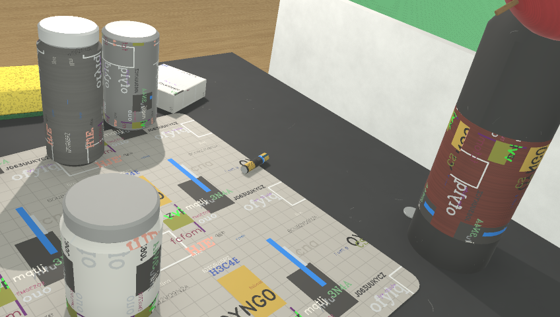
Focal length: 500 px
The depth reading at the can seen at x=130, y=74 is 58.3 cm.
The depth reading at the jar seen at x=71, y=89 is 49.1 cm.
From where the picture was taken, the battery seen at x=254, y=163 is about 59.2 cm away.
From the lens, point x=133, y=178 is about 36.9 cm away.
